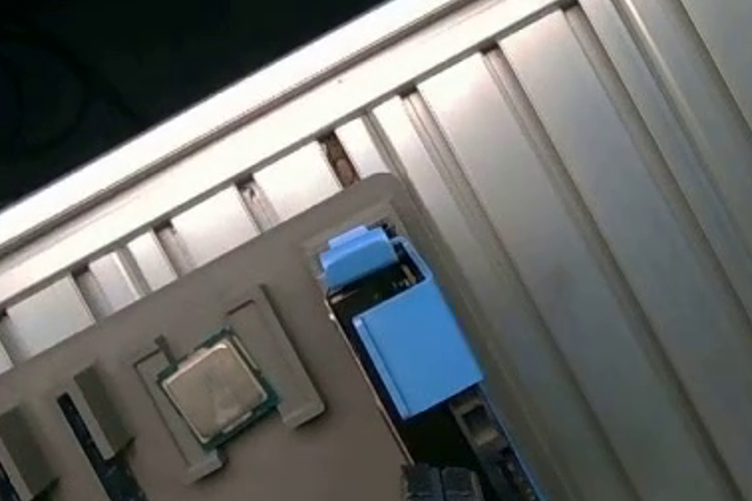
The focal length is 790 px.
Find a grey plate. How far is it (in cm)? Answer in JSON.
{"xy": [313, 488], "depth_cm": 32.7}
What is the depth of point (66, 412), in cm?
29.9
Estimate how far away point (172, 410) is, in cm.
31.6
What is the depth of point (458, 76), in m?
0.339
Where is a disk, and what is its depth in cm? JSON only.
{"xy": [402, 336], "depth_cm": 17.7}
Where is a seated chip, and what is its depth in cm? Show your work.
Location: (213, 390)
Edges: (179, 415), (252, 366)
Size in the image = √((252 − 179)² + (415 − 366)²) = 88 px
Real size ≈ 3.5 cm
Depth = focal length × real size ÷ size in the image = 790 × 3.5 ÷ 88 = 31.4 cm
